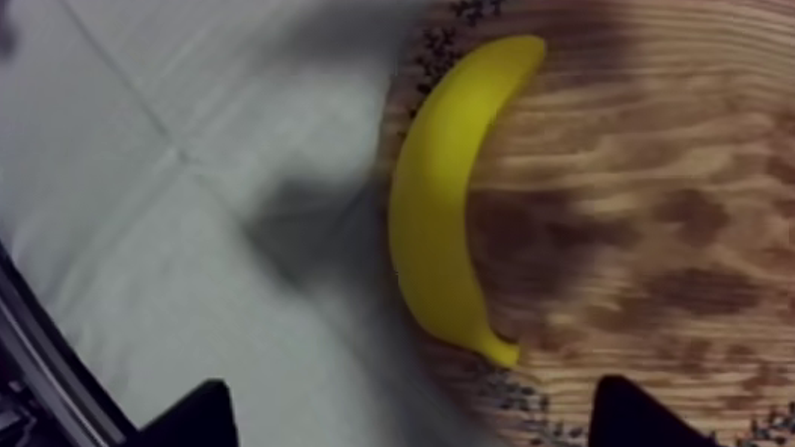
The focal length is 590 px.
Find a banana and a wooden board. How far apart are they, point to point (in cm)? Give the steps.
Banana: pixel (433, 210), depth ~ 23.7 cm
Wooden board: pixel (699, 210), depth ~ 26.1 cm
Offset across the image ~ 12.7 cm
Depth offset = 26.1 - 23.7 = 2.4 cm
Total distance = sqrt(offset across the image**2 + depth offset**2) = sqrt(12.7**2 + 2.4**2) = 12.9 cm
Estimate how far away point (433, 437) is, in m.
0.29
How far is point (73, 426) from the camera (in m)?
0.30
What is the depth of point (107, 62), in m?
0.28
